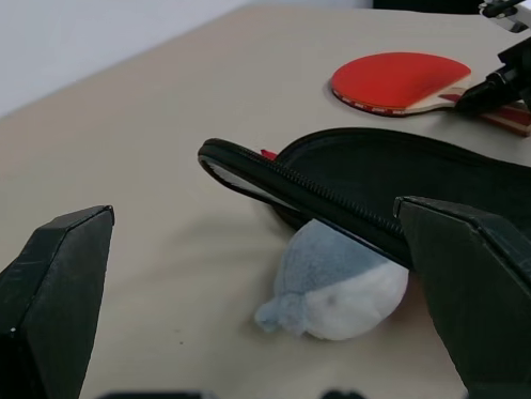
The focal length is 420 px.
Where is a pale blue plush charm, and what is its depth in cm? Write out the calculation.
Location: (337, 289)
Edges: (279, 270), (381, 320)
Size in pixels = sqrt((381 - 279)^2 + (320 - 270)^2) = 114 px
Actual size: about 5.4 cm
Depth = focal length * actual size / size in pixels = 420 * 5.4 / 114 = 19.9 cm
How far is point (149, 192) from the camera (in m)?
0.371
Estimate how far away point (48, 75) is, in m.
0.635
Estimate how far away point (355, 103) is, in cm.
44.9
